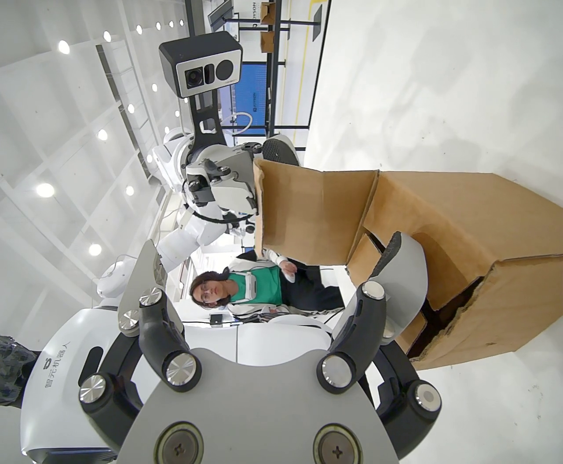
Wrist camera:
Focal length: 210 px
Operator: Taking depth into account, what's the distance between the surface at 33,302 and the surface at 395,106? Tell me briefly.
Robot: I'd say 4.00 m.
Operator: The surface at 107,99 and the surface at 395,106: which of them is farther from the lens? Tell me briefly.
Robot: Probably the surface at 107,99.
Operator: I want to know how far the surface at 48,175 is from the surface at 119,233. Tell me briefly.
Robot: Looks like 1.48 m.
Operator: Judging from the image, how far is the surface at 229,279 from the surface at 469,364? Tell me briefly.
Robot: Just about 1.27 m.
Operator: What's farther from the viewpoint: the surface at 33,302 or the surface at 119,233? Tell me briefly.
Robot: The surface at 119,233 is more distant.
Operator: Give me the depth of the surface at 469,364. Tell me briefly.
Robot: It's 0.14 m away.
